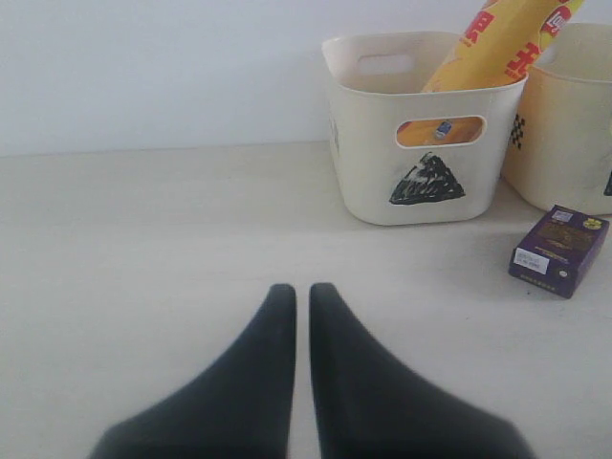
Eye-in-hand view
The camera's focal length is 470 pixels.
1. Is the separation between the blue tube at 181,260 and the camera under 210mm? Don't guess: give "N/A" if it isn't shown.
N/A
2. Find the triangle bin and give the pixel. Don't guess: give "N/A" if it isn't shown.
372,144
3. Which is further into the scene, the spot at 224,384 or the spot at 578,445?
the spot at 578,445
